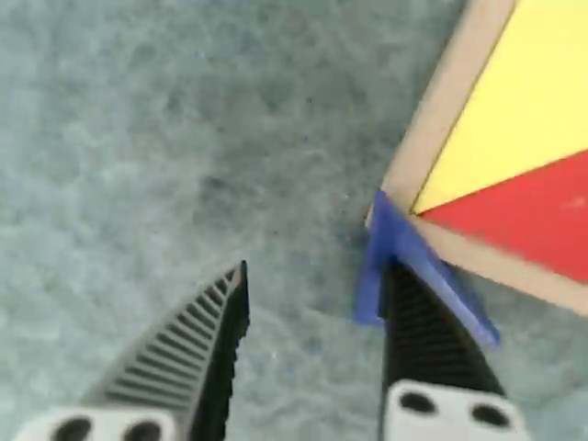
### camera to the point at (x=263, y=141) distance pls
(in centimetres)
12.0 cm

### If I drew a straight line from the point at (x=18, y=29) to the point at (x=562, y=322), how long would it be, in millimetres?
186 mm

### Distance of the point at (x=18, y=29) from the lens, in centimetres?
11.1 cm

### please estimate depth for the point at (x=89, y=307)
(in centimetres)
13.5 cm

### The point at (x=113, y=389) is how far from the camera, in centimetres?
7.9 cm

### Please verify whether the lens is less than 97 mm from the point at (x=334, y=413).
nope

